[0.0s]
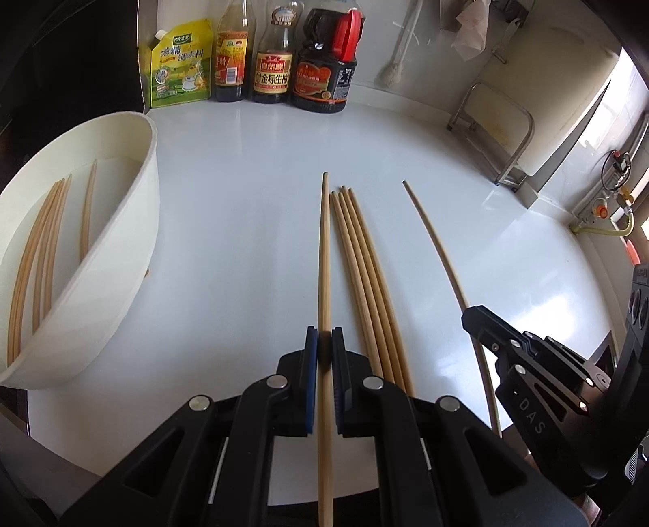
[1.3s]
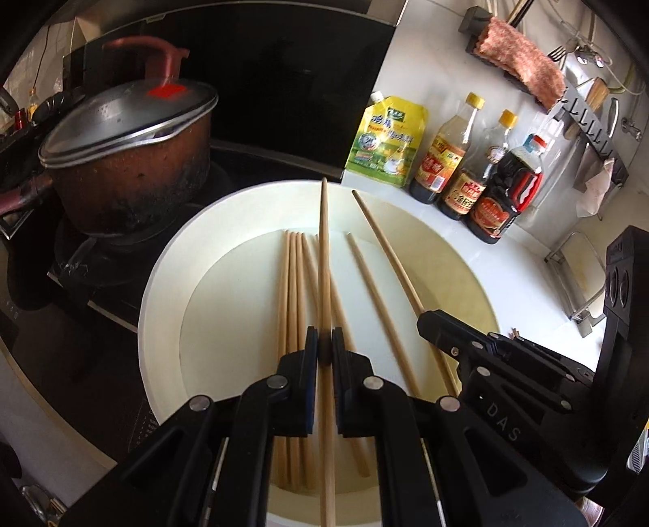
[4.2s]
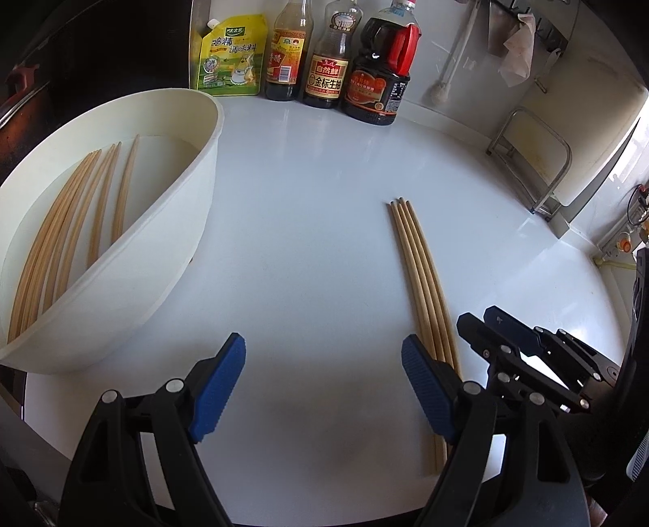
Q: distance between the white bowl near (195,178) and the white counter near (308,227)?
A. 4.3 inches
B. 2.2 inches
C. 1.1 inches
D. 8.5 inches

A

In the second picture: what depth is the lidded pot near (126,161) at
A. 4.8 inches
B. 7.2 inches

A

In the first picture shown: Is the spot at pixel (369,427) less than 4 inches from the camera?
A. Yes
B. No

A

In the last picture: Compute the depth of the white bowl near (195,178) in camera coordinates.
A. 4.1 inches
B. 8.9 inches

A

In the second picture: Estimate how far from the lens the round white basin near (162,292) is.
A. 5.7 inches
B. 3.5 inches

A

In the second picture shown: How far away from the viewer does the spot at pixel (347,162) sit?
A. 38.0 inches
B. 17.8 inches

B

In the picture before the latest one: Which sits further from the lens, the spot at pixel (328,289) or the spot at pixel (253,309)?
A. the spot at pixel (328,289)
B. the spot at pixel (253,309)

B

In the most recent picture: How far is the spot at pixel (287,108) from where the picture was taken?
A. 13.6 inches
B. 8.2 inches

A

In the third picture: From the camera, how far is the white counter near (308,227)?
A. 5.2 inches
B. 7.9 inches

B

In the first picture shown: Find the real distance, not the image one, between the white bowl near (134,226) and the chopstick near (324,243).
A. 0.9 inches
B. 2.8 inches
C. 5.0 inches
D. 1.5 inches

C

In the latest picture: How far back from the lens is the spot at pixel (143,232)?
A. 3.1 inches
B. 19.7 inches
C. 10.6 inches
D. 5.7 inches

A

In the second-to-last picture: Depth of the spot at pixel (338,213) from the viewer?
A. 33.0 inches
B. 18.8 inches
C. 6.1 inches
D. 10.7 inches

D

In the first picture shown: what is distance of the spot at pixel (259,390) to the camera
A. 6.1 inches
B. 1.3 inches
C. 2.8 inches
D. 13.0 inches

C

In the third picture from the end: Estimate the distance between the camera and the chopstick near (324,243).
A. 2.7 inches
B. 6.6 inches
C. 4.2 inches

B

